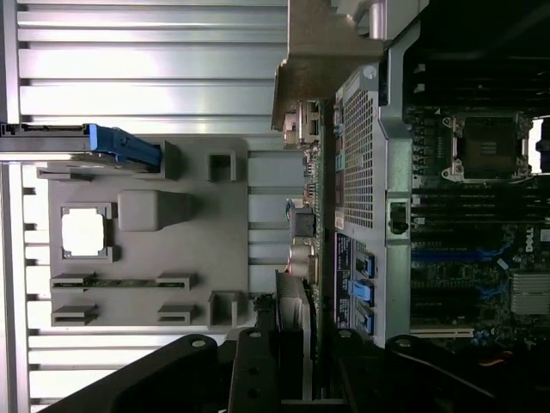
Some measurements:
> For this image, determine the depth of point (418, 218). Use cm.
Roughly 35.6 cm.
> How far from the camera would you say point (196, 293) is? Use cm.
It's about 37.4 cm away.
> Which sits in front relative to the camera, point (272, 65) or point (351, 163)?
Looks like point (351, 163).
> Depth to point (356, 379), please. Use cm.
I'd say 8.3 cm.
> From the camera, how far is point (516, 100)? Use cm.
35.7 cm or so.
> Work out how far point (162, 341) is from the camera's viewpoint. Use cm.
38.1 cm, roughly.
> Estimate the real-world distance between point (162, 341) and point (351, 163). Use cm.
About 28.3 cm.
